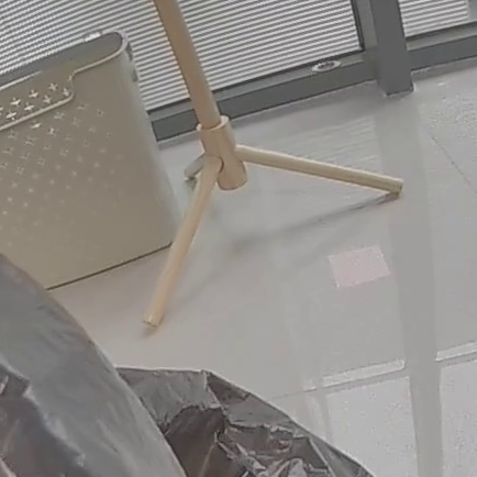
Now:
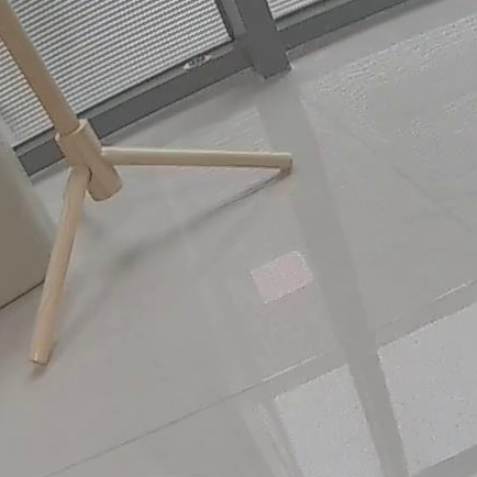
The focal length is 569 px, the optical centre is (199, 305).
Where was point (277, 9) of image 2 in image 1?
[410, 27]
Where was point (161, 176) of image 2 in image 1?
[282, 177]
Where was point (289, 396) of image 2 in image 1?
[364, 398]
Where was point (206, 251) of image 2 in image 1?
[311, 252]
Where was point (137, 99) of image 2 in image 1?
[266, 90]
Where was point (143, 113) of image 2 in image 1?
[268, 104]
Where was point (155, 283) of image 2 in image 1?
[262, 272]
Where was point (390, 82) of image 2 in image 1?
out of view
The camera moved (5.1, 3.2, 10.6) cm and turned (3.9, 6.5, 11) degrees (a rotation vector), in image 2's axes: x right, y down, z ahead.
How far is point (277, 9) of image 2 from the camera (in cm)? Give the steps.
Match in image 1: (410, 27)
Lens distortion: too large to triangulate
Depth by eye ≈ 121.6 cm
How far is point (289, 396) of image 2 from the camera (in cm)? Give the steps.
Match in image 1: (364, 398)
Lens distortion: too large to triangulate
Depth by eye ≈ 53.8 cm
